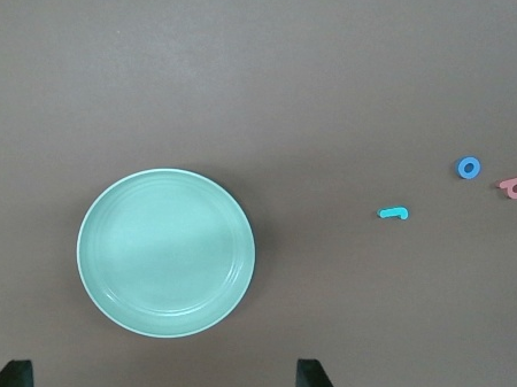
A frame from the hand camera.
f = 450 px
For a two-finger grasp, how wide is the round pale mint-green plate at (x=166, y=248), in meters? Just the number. 0.198
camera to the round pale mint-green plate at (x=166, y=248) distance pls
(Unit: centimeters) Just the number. 51.7
